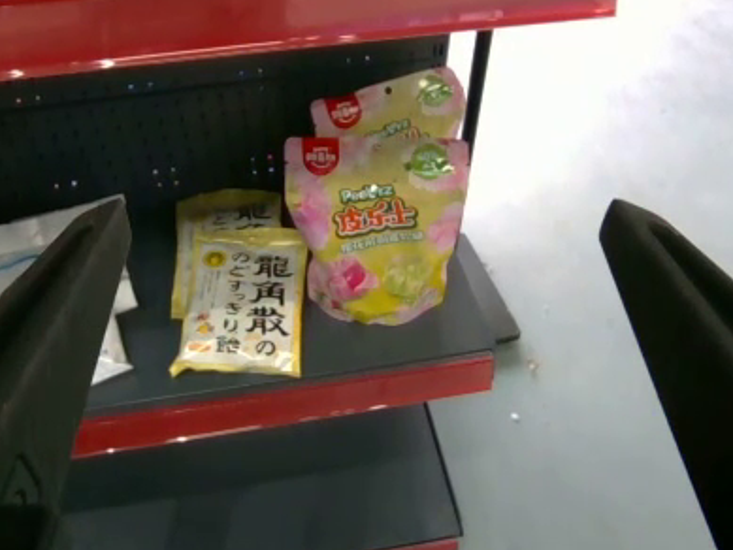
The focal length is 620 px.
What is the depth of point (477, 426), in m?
1.150
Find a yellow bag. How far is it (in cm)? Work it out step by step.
Location: (251, 302)
Opposite edges: (191, 300), (302, 306)
Apparent span = √((302 - 191)² + (306 - 300)²) = 111 px
Real span ≈ 12.0 cm
Distance = focal length · real span / apparent span = 620 · 12.0 / 111 = 67.0 cm
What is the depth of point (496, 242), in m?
1.444
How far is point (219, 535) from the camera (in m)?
0.929
